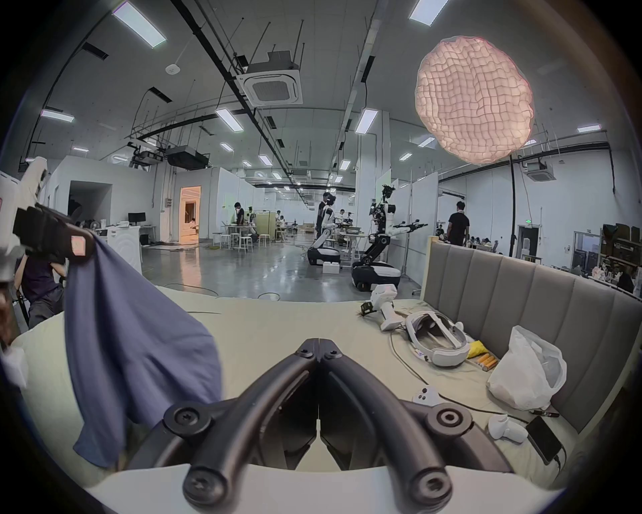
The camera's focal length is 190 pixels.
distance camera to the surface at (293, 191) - 7.0 m
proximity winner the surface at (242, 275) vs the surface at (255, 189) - the surface at (242, 275)
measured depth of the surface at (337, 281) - 3.0 m
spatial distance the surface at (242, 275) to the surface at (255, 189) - 5.1 m
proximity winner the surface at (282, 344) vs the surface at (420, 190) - the surface at (282, 344)
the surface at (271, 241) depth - 6.7 m
